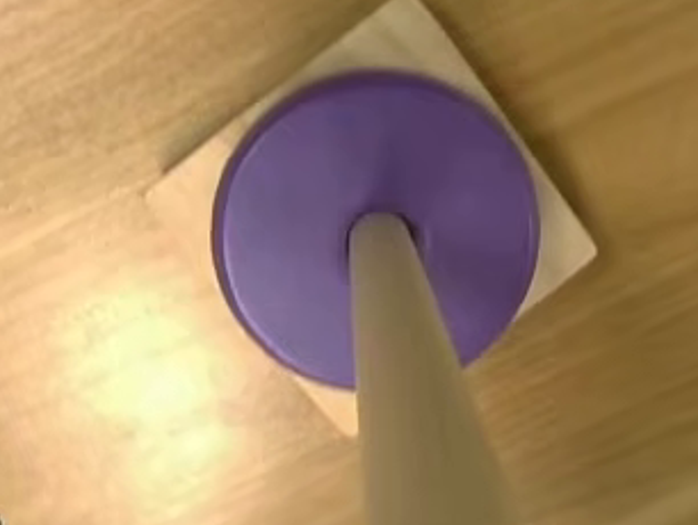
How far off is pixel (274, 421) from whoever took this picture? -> 25.8 cm
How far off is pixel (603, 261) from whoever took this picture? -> 24.9 cm
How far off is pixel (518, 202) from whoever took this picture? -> 20.3 cm
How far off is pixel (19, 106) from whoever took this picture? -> 23.5 cm
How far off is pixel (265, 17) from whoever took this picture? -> 23.1 cm
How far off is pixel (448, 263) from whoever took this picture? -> 20.4 cm
